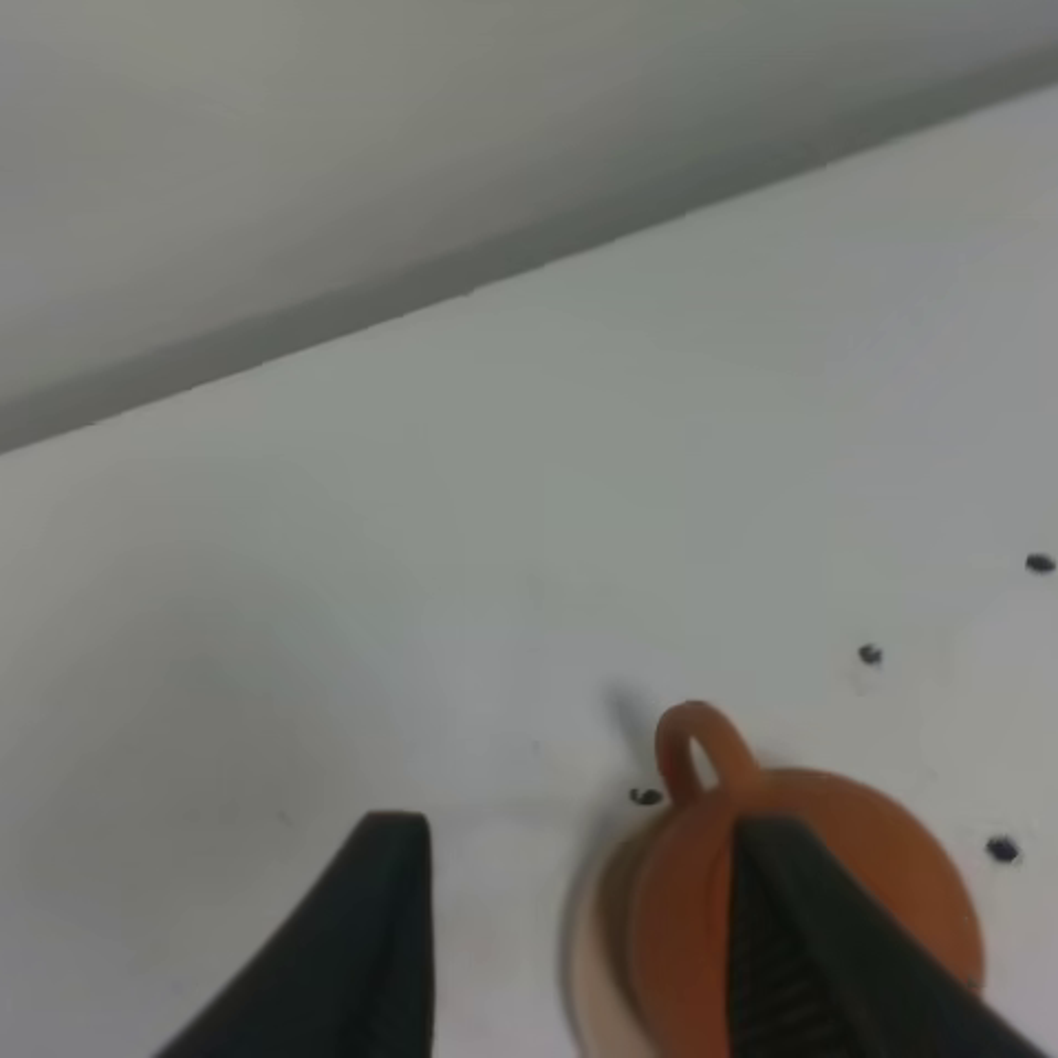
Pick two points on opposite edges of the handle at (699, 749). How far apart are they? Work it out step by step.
True size ≈ 2.7 cm
Edge pixels: (657, 767), (739, 734)
Size in the image = sqrt((739 - 657)^2 + (767 - 734)^2) = 88 px
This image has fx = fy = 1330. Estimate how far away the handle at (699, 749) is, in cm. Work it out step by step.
Depth = focal length * true size / size in the image = 1330 * 2.7 / 88 = 40.8 cm
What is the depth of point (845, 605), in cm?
44.8
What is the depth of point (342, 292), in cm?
57.5
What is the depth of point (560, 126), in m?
0.557
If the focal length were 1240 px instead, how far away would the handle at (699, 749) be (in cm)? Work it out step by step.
Depth = focal length * true size / size in the image = 1240 * 2.7 / 88 = 38.0 cm
